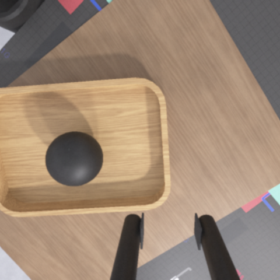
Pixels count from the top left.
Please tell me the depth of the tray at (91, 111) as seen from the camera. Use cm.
29 cm
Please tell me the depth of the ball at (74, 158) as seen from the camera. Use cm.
24 cm
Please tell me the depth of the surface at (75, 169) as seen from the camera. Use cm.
24 cm
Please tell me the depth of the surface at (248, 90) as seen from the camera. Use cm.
27 cm
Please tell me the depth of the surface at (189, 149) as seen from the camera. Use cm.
29 cm
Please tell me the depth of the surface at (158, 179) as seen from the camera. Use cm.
30 cm
